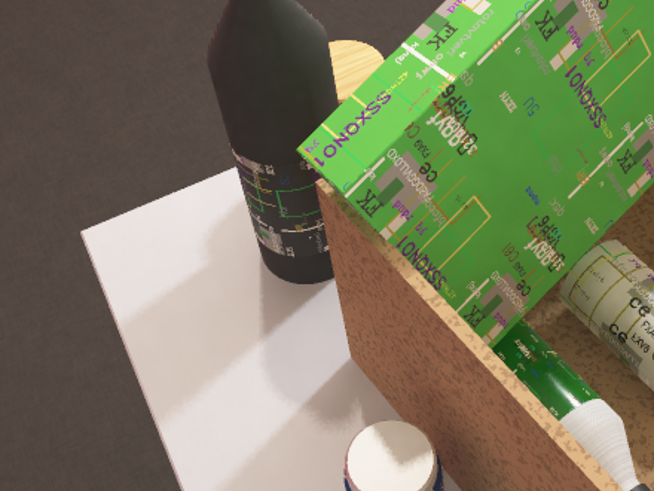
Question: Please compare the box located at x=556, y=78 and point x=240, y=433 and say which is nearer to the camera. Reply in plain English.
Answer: The box located at x=556, y=78 is in front.

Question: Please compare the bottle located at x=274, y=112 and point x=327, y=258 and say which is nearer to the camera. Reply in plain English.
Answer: The bottle located at x=274, y=112 is in front.

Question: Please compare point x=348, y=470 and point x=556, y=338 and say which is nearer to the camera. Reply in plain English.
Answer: Point x=348, y=470 is in front.

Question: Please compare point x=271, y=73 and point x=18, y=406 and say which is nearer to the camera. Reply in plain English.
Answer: Point x=271, y=73 is in front.

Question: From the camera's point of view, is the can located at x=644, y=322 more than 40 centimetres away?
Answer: Yep

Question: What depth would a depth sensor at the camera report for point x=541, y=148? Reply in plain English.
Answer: Its depth is about 72.3 centimetres.

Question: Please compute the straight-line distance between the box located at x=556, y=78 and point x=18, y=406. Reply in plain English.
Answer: approx 128.0 centimetres

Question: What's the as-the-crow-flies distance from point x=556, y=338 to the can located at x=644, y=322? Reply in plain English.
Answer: They're about 9.0 centimetres apart.

